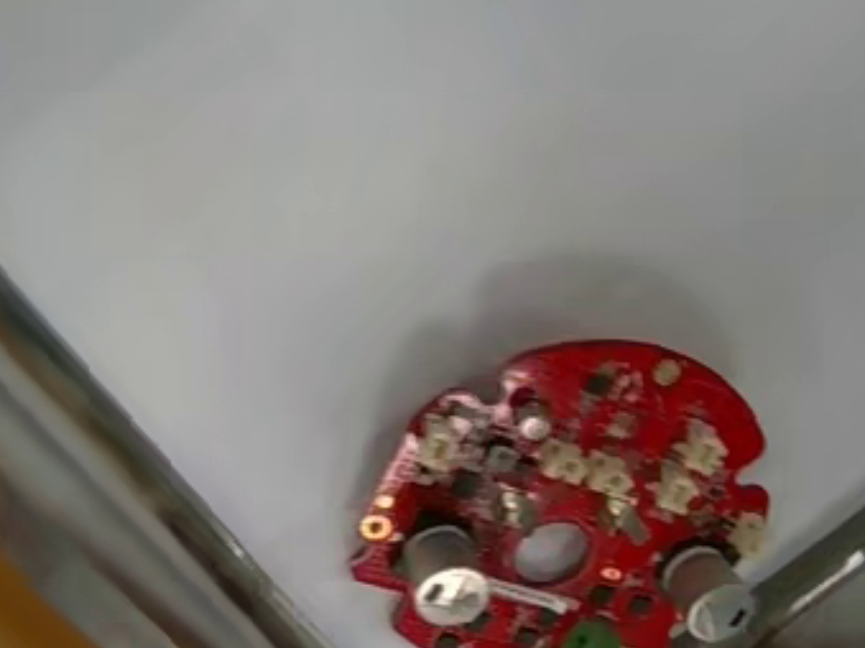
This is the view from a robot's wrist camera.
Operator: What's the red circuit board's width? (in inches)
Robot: 3.3 inches.
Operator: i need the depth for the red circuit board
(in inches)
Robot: 8.5 inches.
